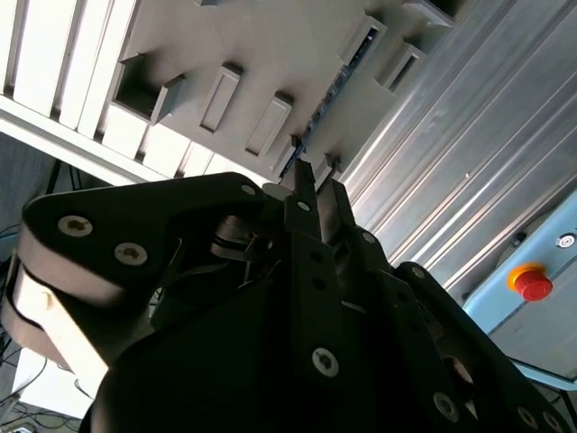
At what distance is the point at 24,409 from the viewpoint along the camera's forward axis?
1.934m

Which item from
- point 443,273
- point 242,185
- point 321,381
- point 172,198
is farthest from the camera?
point 443,273

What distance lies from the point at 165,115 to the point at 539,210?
36.6 cm

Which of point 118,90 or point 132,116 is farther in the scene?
point 132,116

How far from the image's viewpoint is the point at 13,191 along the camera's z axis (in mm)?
1331

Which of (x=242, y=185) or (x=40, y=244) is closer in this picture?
(x=40, y=244)

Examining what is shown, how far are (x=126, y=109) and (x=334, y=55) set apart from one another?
165 millimetres

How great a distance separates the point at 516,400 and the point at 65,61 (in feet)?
1.189

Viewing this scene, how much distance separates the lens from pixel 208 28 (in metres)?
0.272

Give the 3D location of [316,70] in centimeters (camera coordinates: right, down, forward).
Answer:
(2.4, -11.4, 28.6)

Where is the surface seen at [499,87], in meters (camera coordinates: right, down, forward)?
(0.176, -0.104, 0.293)

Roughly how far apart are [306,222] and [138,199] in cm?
5.2

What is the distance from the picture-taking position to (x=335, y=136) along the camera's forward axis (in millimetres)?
315

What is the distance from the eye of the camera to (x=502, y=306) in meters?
0.370

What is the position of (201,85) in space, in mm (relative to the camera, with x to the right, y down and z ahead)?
(-71, -106, 295)

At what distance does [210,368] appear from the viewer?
0.207 feet

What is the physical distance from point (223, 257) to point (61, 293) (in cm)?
4.7

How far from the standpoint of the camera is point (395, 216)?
36.2cm

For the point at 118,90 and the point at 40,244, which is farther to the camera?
the point at 118,90

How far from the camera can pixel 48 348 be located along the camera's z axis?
83 millimetres

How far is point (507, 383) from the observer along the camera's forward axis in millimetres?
89

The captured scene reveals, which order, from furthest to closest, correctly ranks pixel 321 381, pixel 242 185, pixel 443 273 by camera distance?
1. pixel 443 273
2. pixel 242 185
3. pixel 321 381

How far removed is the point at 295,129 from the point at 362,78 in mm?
69
